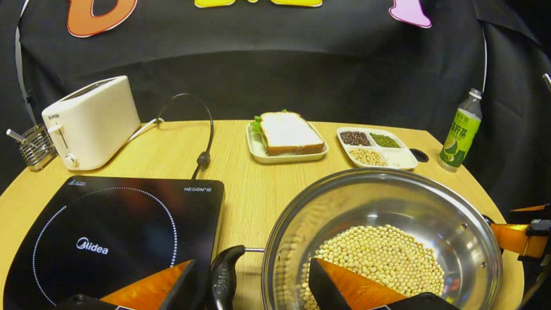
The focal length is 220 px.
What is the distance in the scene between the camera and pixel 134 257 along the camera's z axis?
144 mm

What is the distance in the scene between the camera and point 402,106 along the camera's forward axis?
602mm

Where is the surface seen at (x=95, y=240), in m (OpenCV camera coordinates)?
(-0.177, 0.092, 0.147)

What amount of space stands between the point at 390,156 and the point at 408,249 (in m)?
0.218

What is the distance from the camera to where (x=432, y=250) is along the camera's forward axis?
19.0cm

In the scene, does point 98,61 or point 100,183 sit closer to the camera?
point 100,183

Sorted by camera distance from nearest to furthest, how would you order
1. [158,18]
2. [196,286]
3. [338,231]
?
1. [196,286]
2. [338,231]
3. [158,18]

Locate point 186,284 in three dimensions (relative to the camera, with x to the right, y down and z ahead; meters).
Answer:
(-0.052, 0.088, 0.103)

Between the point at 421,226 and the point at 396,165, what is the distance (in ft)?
0.507

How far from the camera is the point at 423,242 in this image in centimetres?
20.2

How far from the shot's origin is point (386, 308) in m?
0.065

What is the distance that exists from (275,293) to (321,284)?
30mm

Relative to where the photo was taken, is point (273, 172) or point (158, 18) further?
point (158, 18)

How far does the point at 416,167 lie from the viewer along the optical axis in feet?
1.200

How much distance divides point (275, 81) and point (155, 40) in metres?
0.347

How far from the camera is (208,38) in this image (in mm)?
463

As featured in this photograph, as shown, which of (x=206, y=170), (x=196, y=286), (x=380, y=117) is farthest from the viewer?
(x=380, y=117)

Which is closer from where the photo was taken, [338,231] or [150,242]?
[150,242]

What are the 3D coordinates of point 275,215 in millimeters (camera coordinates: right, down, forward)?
(1, 87, 266)

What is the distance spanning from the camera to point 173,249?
162mm

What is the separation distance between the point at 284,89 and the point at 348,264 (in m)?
0.493

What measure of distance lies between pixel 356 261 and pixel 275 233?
0.352 feet

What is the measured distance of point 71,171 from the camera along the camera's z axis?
0.298 metres
